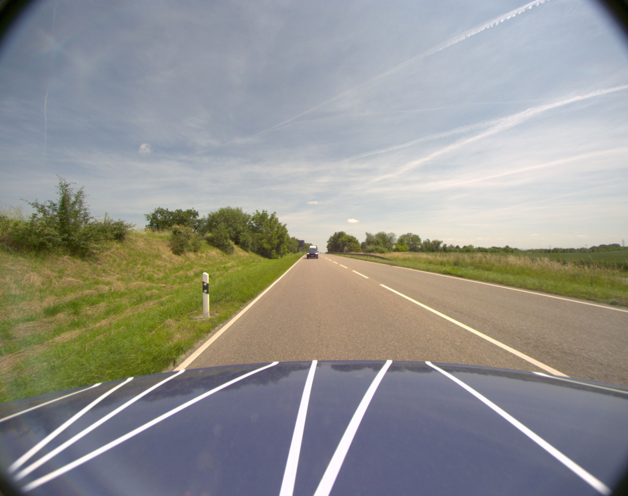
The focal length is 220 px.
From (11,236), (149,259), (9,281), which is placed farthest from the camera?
(149,259)

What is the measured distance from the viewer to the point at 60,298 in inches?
240

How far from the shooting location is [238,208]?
38.1 metres

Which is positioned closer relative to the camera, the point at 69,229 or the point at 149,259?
the point at 69,229

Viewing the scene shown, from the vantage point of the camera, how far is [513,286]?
7.68m

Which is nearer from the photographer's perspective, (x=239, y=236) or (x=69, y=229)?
(x=69, y=229)

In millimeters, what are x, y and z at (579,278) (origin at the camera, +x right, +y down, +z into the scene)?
(9802, 1041, 8192)

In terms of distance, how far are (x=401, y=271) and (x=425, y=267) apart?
2.45m

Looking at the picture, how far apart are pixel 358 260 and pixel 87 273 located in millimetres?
23851

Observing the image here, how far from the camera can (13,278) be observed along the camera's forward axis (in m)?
5.92

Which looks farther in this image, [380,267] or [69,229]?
[380,267]

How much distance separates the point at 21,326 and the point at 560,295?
13.4m

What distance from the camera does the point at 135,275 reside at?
9276mm

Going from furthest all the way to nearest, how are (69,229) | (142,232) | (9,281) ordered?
(142,232) → (69,229) → (9,281)

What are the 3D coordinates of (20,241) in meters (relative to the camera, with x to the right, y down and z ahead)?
(-8.82, -0.26, 6.61)

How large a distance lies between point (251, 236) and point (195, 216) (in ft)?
57.4

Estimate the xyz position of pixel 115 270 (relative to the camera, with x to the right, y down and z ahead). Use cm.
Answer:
(-800, 81, 884)

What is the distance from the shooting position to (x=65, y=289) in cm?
655

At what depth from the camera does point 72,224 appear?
25.9ft

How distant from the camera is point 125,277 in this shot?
8.82 metres

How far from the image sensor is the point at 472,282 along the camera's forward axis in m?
9.23

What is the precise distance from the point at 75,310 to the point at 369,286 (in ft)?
30.1

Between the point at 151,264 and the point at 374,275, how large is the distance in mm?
11648
